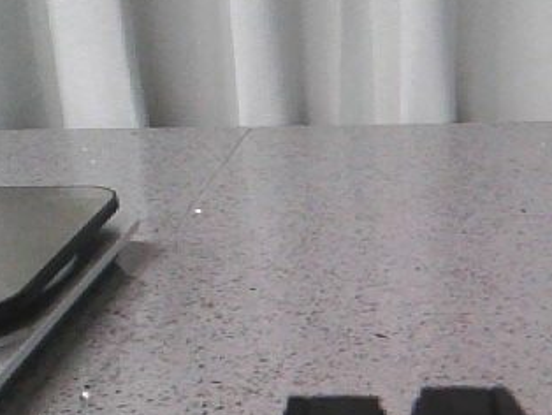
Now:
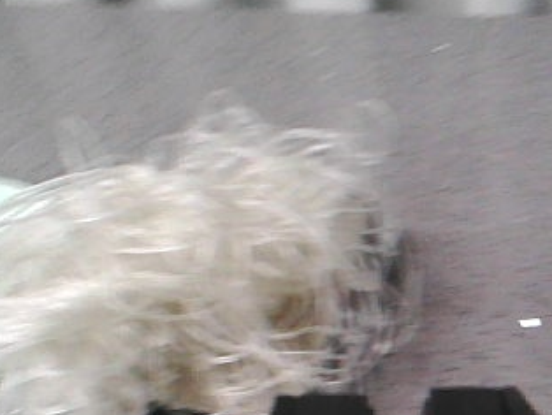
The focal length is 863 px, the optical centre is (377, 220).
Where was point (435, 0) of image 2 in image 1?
[206, 118]
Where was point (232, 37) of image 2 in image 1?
[3, 142]
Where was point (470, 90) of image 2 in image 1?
[232, 158]
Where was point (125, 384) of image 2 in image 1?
out of view
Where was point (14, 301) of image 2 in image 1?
out of view
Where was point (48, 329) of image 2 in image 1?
out of view
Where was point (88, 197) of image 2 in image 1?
out of view
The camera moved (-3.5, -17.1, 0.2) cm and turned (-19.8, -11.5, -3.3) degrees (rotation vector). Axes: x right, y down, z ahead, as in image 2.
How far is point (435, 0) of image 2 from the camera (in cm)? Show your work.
Match in image 1: (206, 118)
Lens distortion: small
Without the rotation = (206, 118) rotated by (19.8, 11.5, 3.3) degrees = (390, -212)
Shift in y = -212 - 0 = -212 px
Pixels from centre = -212 - 220 = -432 px
Depth = (focal length * move down - pixels from centre * move ahead) / shift = (863 * (-17.1) - (-432) * 0.2) / (-212) = (-14757.3 - (-86.4)) / (-212) = -14670.9 / (-212) = 69.2 cm
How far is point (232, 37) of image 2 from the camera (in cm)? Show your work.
Match in image 1: (3, 142)
Lens distortion: small
Without the rotation = (3, 142) rotated by (19.8, 11.5, 3.3) degrees = (184, -184)
Shift in y = -184 - 37 = -221 px
Pixels from centre = -184 - 220 = -404 px
Depth = (focal length * move down - pixels from centre * move ahead) / shift = (863 * (-17.1) - (-404) * 0.2) / (-221) = (-14757.3 - (-80.8)) / (-221) = -14676.5 / (-221) = 66.4 cm
